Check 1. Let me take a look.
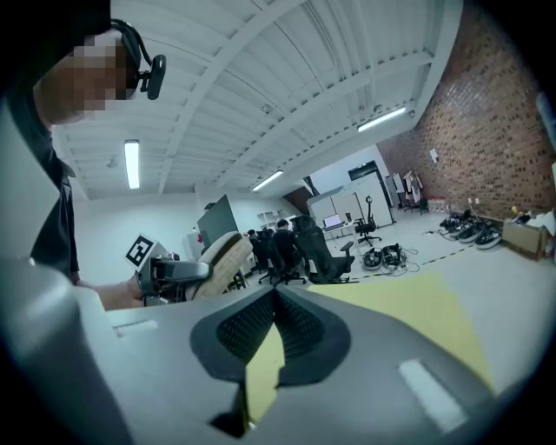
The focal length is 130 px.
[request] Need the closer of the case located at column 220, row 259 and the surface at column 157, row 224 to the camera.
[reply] the case located at column 220, row 259
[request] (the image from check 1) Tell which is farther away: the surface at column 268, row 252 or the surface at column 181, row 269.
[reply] the surface at column 268, row 252
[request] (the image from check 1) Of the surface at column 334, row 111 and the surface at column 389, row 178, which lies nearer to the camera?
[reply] the surface at column 334, row 111
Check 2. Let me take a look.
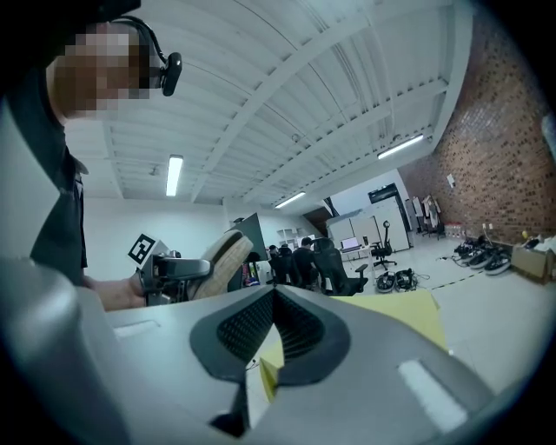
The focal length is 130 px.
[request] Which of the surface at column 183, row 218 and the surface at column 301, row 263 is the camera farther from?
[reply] the surface at column 183, row 218
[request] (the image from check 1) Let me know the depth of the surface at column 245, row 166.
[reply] 3.33 metres
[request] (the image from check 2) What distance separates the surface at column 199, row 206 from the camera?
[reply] 3.25 metres
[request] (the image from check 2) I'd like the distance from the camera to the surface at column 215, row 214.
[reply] 3.49 metres
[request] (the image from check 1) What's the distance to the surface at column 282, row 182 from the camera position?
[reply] 4.52 metres
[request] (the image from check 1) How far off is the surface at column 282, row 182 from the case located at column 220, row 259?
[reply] 4.56 metres
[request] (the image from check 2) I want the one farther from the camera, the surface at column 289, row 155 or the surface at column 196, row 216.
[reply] the surface at column 196, row 216
